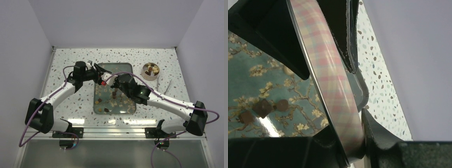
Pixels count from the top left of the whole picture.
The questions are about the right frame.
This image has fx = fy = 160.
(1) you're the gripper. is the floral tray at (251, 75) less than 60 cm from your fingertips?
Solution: yes
